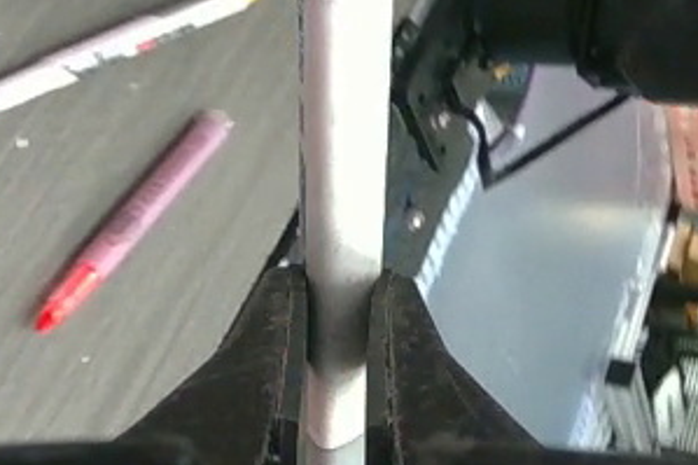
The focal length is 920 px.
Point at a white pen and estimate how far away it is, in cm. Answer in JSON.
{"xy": [344, 113], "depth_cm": 12.0}
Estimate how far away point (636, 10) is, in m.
0.44
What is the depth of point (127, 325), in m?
0.32
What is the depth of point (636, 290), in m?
0.94
